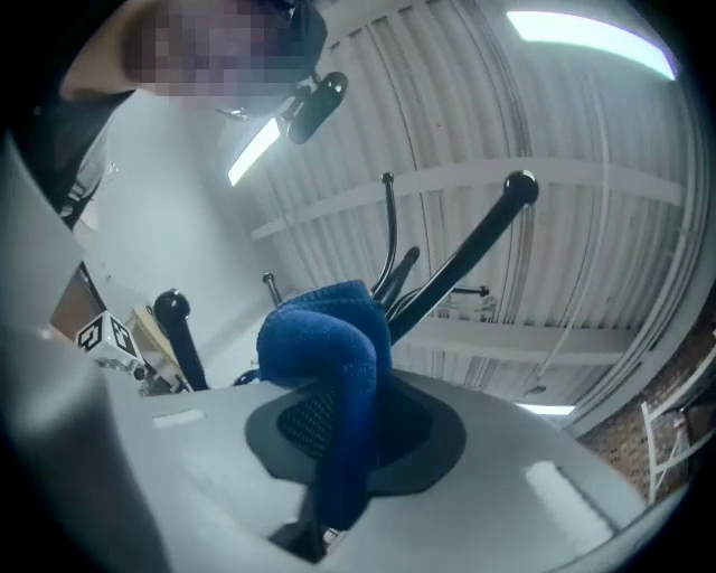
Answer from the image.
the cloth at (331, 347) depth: 0.1m
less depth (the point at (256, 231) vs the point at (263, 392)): the point at (263, 392)
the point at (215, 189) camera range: 2.0m
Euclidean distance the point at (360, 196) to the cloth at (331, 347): 1.5m
